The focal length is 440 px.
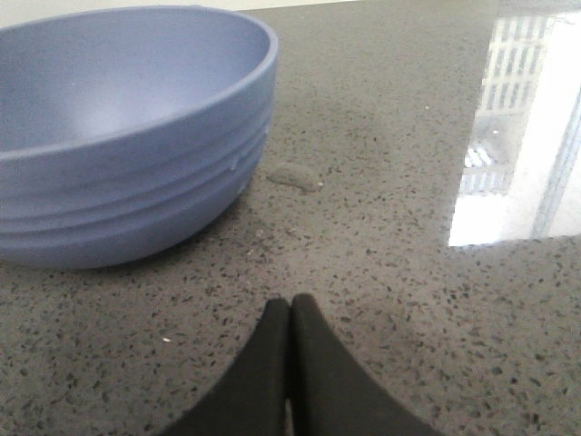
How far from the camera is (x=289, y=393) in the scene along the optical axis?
0.312 feet

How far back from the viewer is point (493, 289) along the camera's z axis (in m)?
0.164

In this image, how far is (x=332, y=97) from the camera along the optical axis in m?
0.306

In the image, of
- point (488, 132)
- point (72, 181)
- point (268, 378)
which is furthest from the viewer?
point (488, 132)

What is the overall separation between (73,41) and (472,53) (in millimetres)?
290

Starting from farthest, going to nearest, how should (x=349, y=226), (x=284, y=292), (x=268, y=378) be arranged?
(x=349, y=226) > (x=284, y=292) > (x=268, y=378)

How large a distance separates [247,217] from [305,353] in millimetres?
126

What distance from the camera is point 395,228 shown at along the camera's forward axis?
194 millimetres

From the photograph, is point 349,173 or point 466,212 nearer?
point 466,212

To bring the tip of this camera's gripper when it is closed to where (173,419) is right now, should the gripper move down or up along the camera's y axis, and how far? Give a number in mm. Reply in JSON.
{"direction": "down", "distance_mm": 30}

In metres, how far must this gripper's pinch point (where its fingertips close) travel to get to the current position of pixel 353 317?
0.046

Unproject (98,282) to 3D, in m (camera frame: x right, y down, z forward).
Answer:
(-0.078, 0.030, 0.178)

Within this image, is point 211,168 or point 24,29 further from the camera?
point 24,29

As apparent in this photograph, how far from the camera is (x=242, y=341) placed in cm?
15.2

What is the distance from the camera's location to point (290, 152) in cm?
25.1

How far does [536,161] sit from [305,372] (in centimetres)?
20.1

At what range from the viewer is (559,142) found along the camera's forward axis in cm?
24.3

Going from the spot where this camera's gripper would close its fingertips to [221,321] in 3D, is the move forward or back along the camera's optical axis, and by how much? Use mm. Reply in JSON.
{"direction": "forward", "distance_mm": 42}

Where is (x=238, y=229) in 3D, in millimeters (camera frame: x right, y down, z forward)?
(-25, 9, 200)

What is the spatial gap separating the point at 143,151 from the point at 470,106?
227mm

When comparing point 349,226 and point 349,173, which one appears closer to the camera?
point 349,226

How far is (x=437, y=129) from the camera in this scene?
261 millimetres

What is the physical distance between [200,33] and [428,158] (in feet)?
0.436

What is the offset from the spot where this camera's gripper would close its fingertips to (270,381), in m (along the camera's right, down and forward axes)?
(-0.005, -0.003, -0.042)

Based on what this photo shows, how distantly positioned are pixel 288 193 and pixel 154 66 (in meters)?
0.096

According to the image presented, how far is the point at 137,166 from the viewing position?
0.124 metres

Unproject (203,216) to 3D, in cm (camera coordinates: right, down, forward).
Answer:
(-3.3, 0.3, 16.4)
